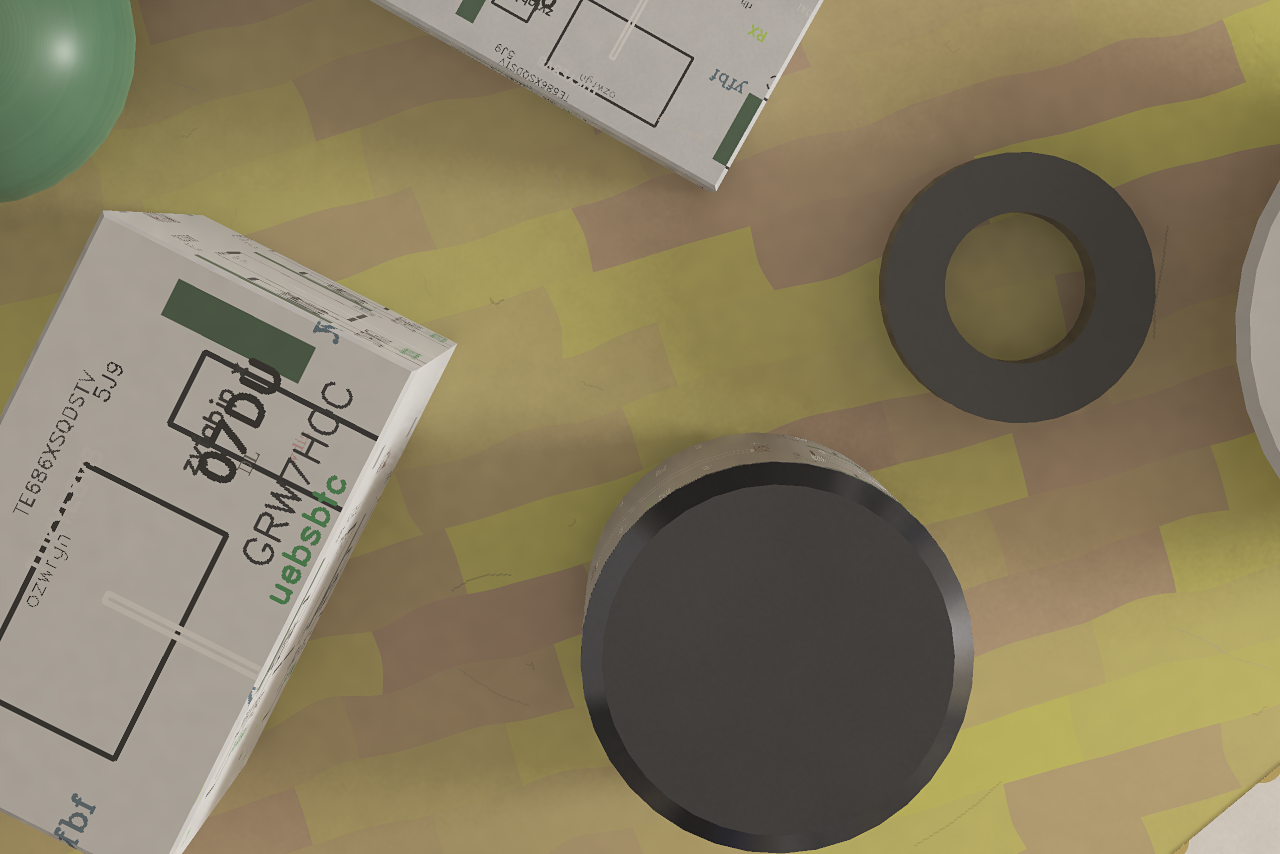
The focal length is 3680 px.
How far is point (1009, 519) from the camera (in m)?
0.80
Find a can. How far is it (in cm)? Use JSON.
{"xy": [772, 645], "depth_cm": 68.6}
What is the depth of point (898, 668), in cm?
68.7
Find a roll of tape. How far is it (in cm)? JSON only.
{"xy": [1101, 315], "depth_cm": 77.5}
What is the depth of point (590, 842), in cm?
79.9
